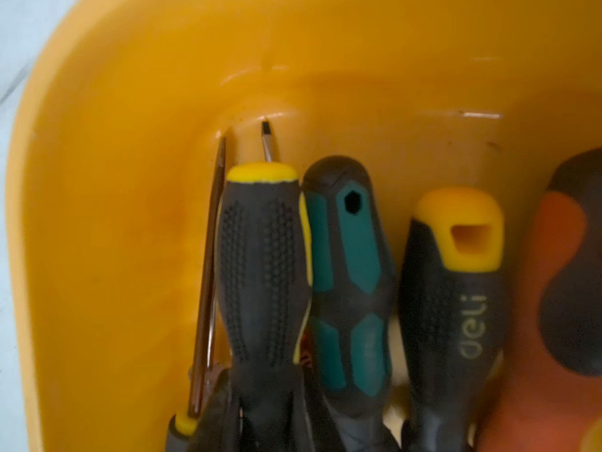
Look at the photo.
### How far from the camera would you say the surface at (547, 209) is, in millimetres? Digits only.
81

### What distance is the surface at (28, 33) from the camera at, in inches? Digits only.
4.9

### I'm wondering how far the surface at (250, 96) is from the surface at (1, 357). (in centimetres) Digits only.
21.5

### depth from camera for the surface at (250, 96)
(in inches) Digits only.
3.8

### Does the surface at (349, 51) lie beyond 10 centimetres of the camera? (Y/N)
N

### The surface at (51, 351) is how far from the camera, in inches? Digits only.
2.8

